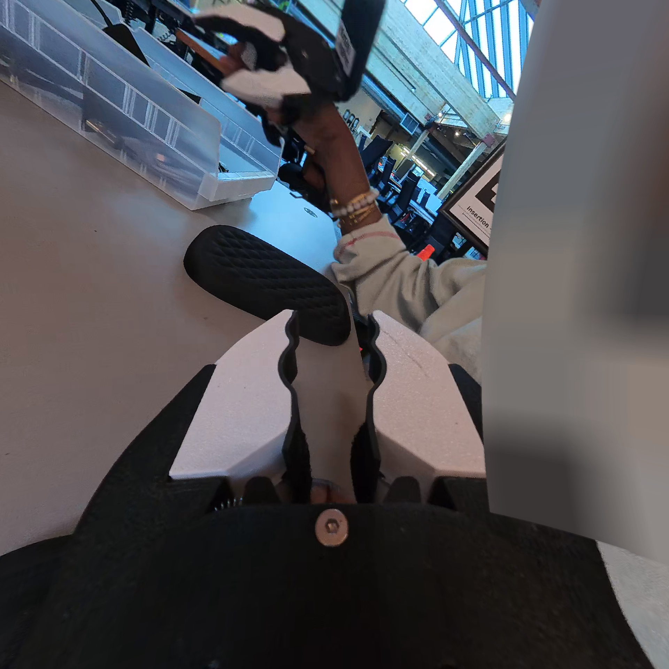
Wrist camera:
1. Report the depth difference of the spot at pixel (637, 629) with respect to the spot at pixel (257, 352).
In this image, the spot at pixel (637, 629) is behind the spot at pixel (257, 352) by roughly 3.3 centimeters.
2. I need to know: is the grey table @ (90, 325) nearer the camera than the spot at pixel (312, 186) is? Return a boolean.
true
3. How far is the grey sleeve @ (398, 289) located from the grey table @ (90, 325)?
Measured point to point, the grey sleeve @ (398, 289) and the grey table @ (90, 325) are 34.9 centimeters apart.
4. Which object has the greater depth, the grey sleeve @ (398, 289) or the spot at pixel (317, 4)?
Between the grey sleeve @ (398, 289) and the spot at pixel (317, 4), the object deeper in the scene is the spot at pixel (317, 4).
